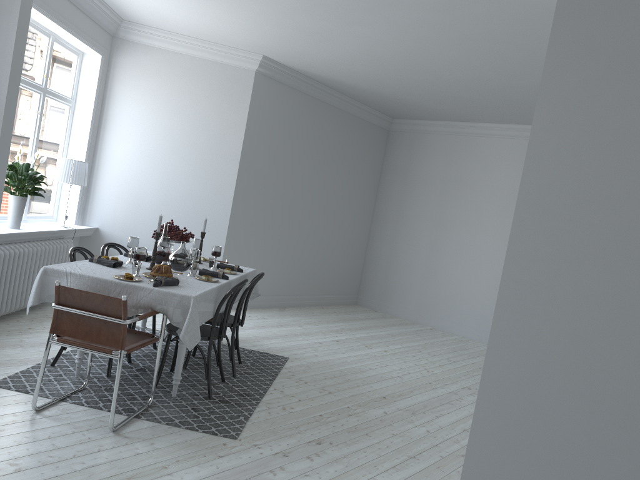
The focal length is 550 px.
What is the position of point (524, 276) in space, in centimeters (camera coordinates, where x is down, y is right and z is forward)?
(12, 66, 180)

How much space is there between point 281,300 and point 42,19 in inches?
187

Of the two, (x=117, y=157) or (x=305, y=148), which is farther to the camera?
(x=305, y=148)

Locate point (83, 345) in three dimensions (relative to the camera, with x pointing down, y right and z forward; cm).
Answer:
(63, -142, 333)

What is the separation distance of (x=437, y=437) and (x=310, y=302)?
4.83 meters

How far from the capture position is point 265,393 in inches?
176

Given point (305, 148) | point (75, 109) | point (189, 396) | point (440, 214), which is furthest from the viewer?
point (440, 214)

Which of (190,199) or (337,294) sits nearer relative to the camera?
(190,199)

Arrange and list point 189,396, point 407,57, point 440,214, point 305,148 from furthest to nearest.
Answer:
1. point 440,214
2. point 305,148
3. point 407,57
4. point 189,396

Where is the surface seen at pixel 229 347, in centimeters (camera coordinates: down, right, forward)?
(92, -77, 474)

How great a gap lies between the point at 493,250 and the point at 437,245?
93 centimetres

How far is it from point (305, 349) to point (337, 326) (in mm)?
1613

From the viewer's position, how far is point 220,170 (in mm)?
7165

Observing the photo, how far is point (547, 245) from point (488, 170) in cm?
727

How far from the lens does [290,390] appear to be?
183 inches

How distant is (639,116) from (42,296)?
11.5ft

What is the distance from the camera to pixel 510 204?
8.44 metres

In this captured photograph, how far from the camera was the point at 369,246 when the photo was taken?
32.5 ft

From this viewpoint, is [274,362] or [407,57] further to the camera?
[407,57]

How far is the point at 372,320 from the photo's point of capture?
341 inches

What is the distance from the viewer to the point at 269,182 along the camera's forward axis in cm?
772

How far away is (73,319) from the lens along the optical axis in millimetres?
3351

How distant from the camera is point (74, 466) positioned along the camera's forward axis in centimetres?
287
